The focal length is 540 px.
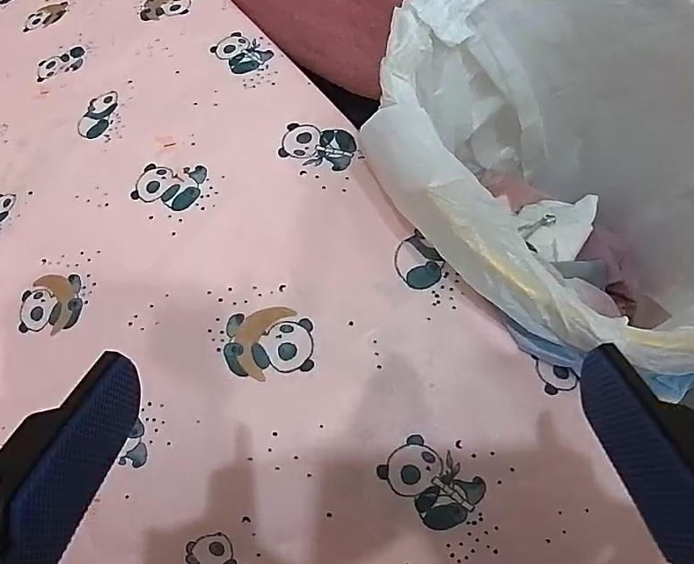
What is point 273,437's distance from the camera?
0.608 feet

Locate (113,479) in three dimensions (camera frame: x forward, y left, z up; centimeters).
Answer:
(18.1, 8.6, -7.6)

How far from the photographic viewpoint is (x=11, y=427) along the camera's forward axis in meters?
0.19

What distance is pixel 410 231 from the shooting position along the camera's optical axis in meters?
0.21

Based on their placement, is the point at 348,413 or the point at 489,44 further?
the point at 489,44

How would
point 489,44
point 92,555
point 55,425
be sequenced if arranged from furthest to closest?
point 489,44
point 92,555
point 55,425

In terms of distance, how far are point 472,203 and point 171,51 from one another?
0.19 metres

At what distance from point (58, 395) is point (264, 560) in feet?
0.34

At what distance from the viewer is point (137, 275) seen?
214 mm

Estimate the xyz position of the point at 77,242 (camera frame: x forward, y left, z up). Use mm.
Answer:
(223, 121, 14)

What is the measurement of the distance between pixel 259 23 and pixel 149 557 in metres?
0.47

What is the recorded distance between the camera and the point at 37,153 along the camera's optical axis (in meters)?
0.25

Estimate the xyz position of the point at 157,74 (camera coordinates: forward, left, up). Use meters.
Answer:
(0.263, 0.103, 0.108)

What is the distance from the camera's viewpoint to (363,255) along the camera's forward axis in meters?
0.21

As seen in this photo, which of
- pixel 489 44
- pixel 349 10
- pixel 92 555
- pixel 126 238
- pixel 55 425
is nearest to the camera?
pixel 55 425

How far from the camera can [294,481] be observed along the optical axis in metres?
0.18

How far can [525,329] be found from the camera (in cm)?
18.4

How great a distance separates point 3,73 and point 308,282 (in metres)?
0.25

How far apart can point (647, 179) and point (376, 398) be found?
0.951 ft

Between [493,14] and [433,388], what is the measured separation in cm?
20.9

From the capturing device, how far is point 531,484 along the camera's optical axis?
0.17 meters

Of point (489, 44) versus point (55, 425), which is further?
point (489, 44)
